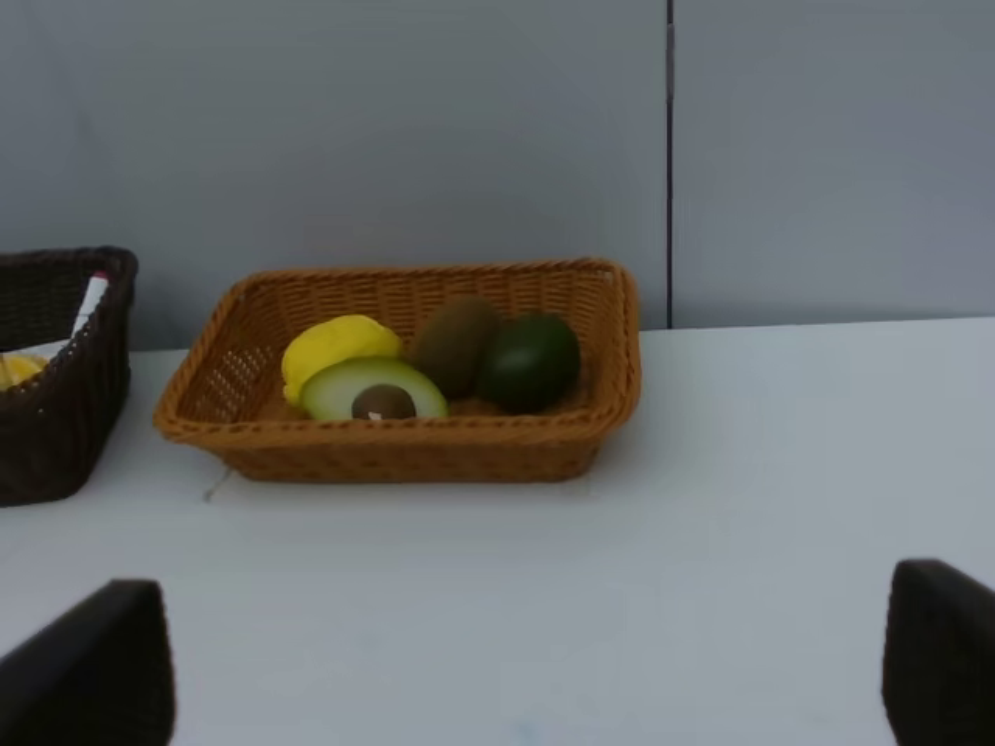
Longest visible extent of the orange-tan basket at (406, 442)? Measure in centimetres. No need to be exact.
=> Roughly 29 centimetres
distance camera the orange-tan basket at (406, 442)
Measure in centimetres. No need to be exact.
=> Roughly 53 centimetres
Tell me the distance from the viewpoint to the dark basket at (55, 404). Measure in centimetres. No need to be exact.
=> Roughly 57 centimetres
